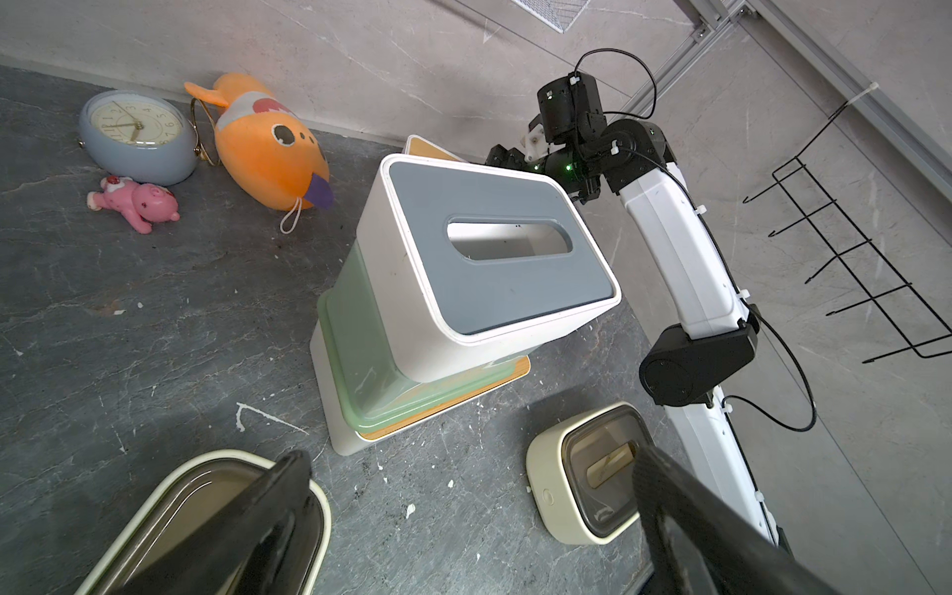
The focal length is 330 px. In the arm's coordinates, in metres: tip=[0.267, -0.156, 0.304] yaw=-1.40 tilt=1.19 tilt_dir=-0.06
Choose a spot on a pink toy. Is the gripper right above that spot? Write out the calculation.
Pink toy: at (147, 203)
Going straight down, the gripper lands at: (325, 526)
Gap right in the picture ≈ -0.223 m
Gap up in the picture ≈ 0.237 m
Picture right, in the arm's axes = (cos(yaw), sin(yaw)) = (cos(-1.40), sin(-1.40)) = (0.170, -0.985)
Picture up, in the arm's axes = (-sin(yaw), cos(yaw)) = (0.985, 0.170)
Move = gap right × picture right + gap up × picture up = -0.223 × (0.170, -0.985) + 0.237 × (0.985, 0.170) = (0.196, 0.260) m
New position = tip + move = (0.267, -0.156) + (0.196, 0.260) = (0.463, 0.104) m
Distance to move = √(0.196² + 0.260²) = 0.326 m
Lined up (within 0.02 m)? 0.326 ≥ 0.02, so no
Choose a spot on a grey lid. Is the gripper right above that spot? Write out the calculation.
Grey lid: at (494, 292)
Going straight down, the gripper lands at: (325, 526)
Gap right in the picture ≈ 0.035 m
Gap up in the picture ≈ 0.096 m
Picture right, in the arm's axes = (cos(yaw), sin(yaw)) = (cos(-1.40), sin(-1.40)) = (0.170, -0.985)
Picture up, in the arm's axes = (-sin(yaw), cos(yaw)) = (0.985, 0.170)
Move = gap right × picture right + gap up × picture up = 0.035 × (0.170, -0.985) + 0.096 × (0.985, 0.170) = (0.101, -0.018) m
New position = tip + move = (0.267, -0.156) + (0.101, -0.018) = (0.368, -0.174) m
Distance to move = √(0.101² + (-0.018)²) = 0.103 m
Lined up (within 0.02 m)? 0.103 ≥ 0.02, so no
